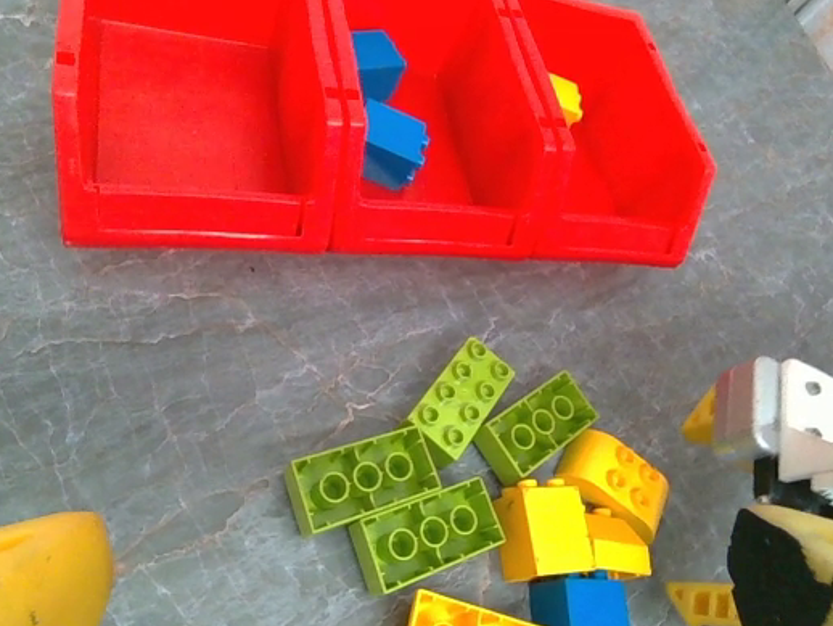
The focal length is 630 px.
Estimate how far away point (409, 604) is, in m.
0.282
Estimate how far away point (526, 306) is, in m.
0.389
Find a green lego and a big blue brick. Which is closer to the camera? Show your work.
Green lego: at (412, 539), depth ≈ 27.5 cm
Big blue brick: at (399, 137), depth ≈ 36.5 cm
Comparison: 27.5 < 36.5
Closer to the camera: green lego
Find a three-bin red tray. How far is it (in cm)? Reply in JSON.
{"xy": [209, 105], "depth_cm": 36.7}
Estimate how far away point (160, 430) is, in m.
0.278
